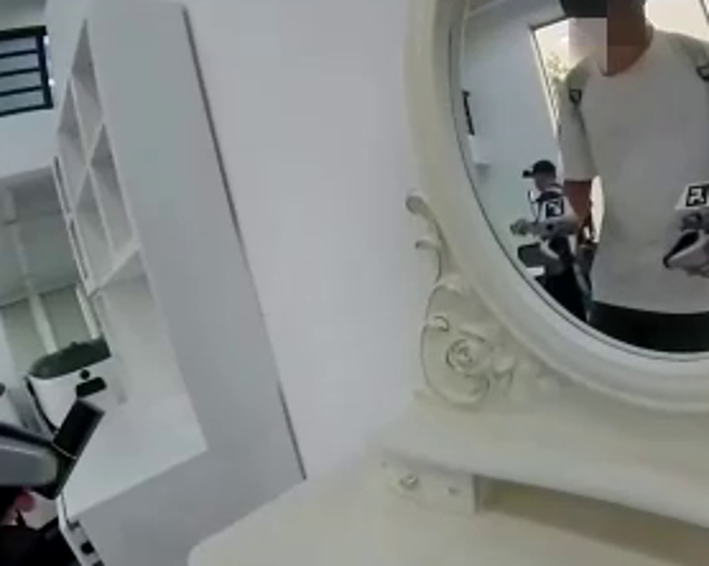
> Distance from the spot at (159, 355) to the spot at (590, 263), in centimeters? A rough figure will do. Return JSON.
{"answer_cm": 148}
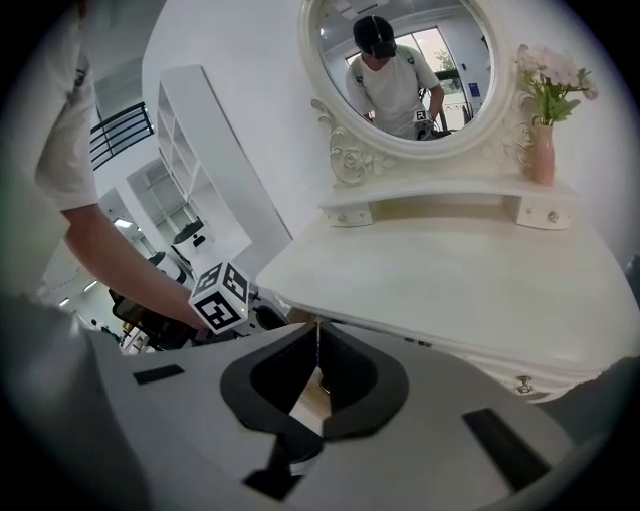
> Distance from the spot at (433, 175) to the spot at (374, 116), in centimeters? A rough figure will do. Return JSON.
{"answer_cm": 24}
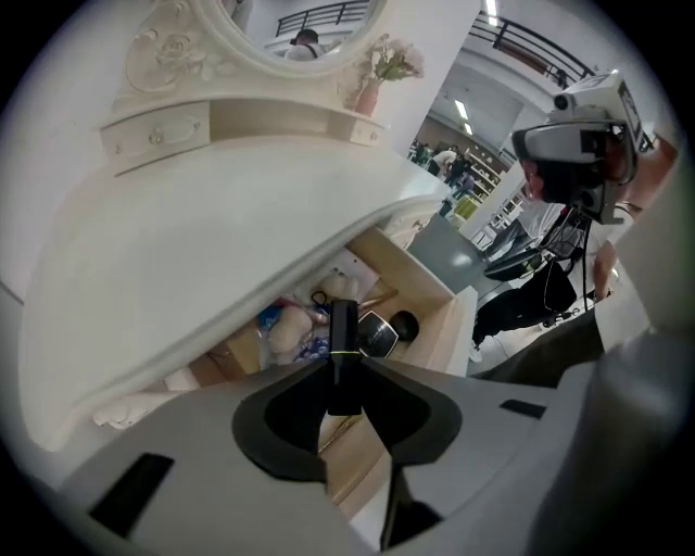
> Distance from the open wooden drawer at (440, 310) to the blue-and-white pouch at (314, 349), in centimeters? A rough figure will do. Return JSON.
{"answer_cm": 20}
